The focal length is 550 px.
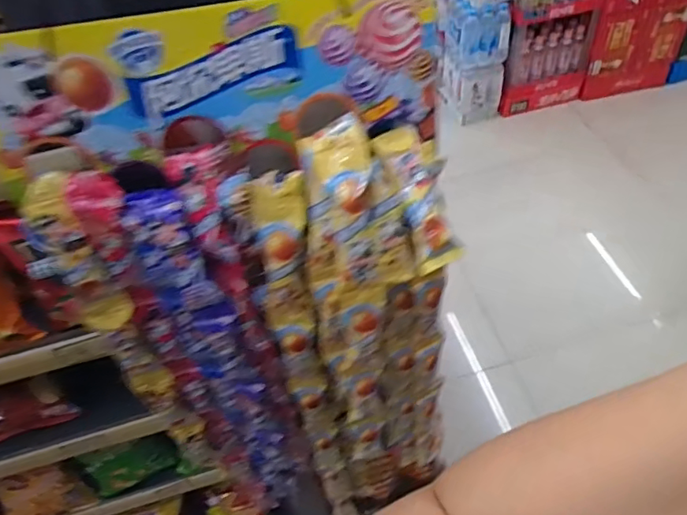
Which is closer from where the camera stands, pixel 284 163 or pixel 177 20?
pixel 177 20

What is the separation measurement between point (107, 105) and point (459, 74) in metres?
1.967

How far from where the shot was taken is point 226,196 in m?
0.424

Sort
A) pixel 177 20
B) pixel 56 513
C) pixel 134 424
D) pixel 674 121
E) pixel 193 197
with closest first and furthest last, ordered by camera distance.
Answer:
pixel 177 20
pixel 193 197
pixel 134 424
pixel 56 513
pixel 674 121

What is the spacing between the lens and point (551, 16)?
2.015 meters

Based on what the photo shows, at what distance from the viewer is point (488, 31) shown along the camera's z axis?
1.994 meters

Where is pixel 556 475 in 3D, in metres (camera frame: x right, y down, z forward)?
(0.091, 0.093, 0.237)

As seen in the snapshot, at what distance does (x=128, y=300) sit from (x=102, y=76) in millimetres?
203

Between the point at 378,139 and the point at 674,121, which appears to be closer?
the point at 378,139

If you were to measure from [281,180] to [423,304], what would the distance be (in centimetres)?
18.6

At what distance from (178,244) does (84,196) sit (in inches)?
3.03

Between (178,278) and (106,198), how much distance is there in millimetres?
83

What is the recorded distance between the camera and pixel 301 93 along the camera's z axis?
1.324 ft

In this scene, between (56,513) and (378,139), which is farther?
(56,513)

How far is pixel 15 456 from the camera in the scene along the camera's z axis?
2.681 feet

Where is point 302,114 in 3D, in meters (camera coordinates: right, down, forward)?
(-0.031, -0.108, 0.413)

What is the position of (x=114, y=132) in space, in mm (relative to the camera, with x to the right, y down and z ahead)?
(-162, -89, 393)

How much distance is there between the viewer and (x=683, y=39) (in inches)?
85.22

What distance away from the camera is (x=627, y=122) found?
2.363 metres

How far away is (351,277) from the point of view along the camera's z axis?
0.452m

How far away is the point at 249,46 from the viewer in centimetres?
38.0

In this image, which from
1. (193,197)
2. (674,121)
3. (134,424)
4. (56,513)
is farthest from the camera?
(674,121)
